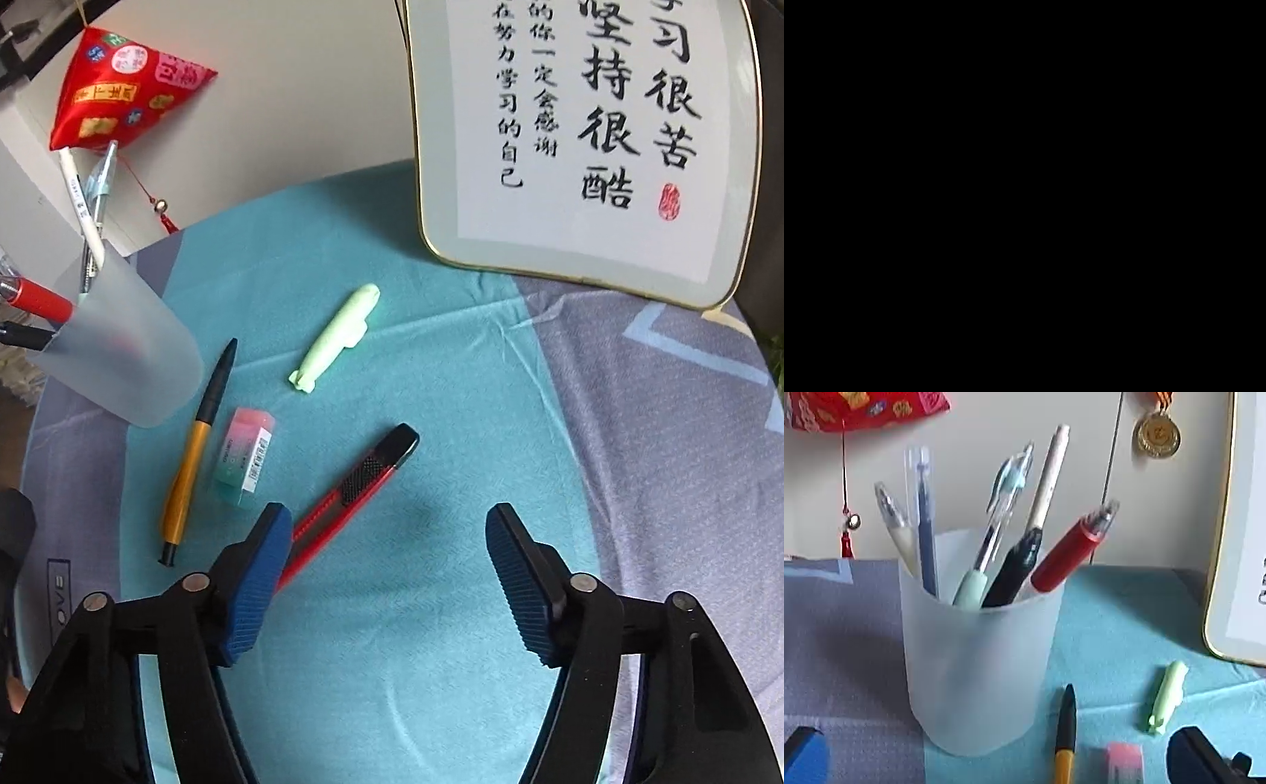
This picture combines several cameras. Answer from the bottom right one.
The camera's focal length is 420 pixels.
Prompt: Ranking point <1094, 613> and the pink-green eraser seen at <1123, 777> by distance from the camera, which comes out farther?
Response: Point <1094, 613> is further away.

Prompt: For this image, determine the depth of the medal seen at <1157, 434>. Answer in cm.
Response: Estimated at 54 centimeters.

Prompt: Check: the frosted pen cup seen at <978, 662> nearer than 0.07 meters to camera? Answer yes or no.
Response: No

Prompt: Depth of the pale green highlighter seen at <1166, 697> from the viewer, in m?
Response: 0.25 meters.

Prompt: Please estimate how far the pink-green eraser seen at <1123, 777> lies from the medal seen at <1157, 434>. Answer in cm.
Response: Close to 49 centimeters.

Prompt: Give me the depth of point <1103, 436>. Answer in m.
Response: 0.55 meters.

